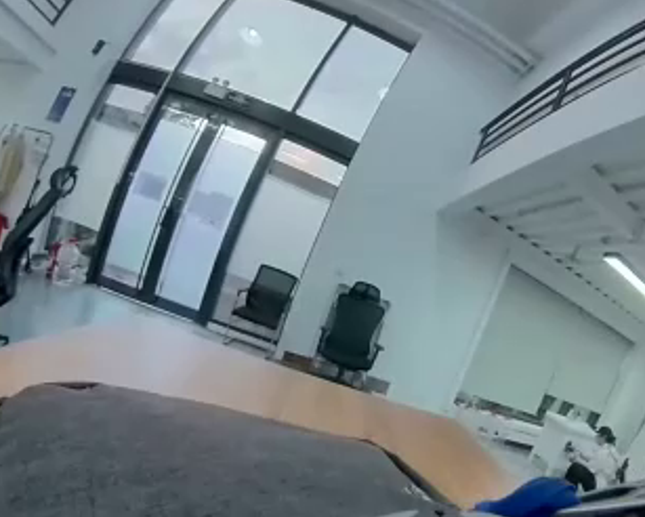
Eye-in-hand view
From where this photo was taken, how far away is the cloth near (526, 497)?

I'd say 0.2 metres.

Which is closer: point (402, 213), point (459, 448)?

Point (459, 448), it seems.

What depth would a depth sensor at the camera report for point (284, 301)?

It's about 3.7 metres away.

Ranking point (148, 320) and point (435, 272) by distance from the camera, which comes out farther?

Point (435, 272) sits farther back.

